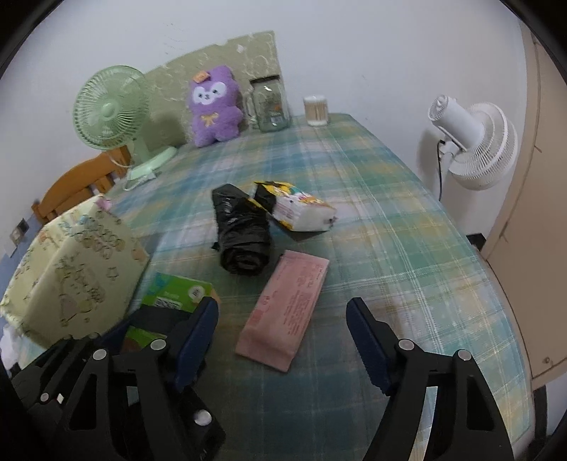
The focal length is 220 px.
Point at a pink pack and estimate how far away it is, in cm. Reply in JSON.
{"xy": [270, 338], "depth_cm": 13.7}
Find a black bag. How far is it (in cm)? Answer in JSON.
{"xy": [245, 240], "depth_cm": 17.2}
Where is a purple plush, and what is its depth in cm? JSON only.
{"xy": [211, 100], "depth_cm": 43.2}
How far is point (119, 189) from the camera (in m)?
0.455
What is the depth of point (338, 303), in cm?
15.2
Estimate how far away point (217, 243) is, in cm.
21.6
